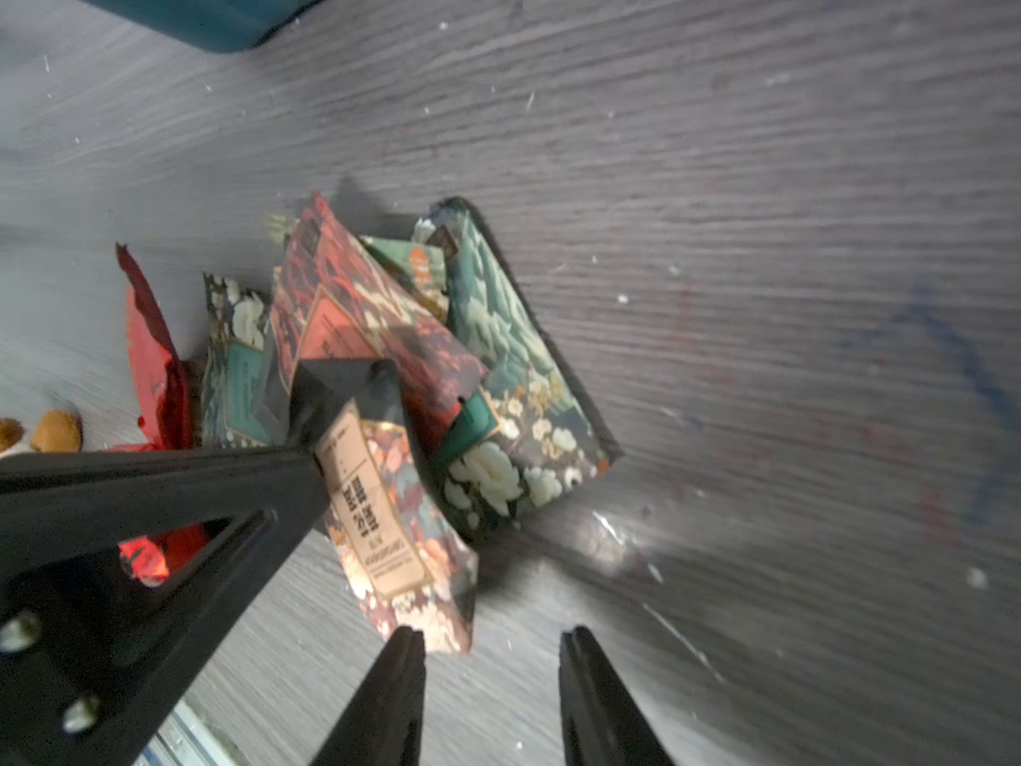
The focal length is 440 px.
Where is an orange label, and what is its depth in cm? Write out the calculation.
Pixel: (375, 532)
Endpoints: (331, 426), (402, 592)
Span in pixels = √((402 - 331)² + (592 - 426)²) = 181 px
Actual span ≈ 4.7 cm
Depth = focal length × actual span / span in pixels = 440 × 4.7 / 181 = 11.4 cm
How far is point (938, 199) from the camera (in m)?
0.07
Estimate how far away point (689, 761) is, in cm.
10.1
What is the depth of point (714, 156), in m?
0.09
